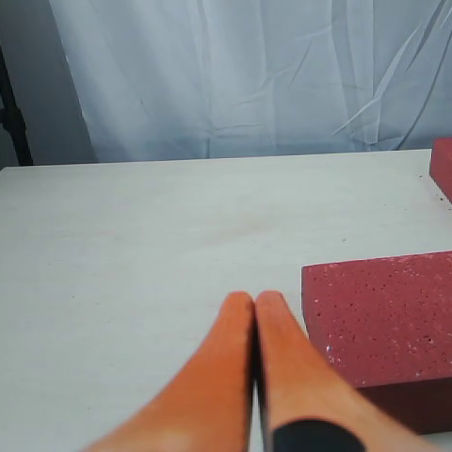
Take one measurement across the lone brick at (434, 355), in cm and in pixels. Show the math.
Real span ≈ 12.7 cm
Opposite edges: (424, 254), (442, 431)
Span in the image = √((442 - 424)² + (431 - 254)²) = 178 px
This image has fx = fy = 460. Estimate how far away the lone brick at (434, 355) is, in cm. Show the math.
Depth = focal length × real span / span in the image = 460 × 12.7 / 178 = 32.8 cm
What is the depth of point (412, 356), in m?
0.282
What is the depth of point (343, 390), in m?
0.073
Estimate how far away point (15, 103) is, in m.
0.735
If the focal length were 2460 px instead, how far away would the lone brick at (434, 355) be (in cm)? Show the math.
Depth = focal length × real span / span in the image = 2460 × 12.7 / 178 = 175.5 cm
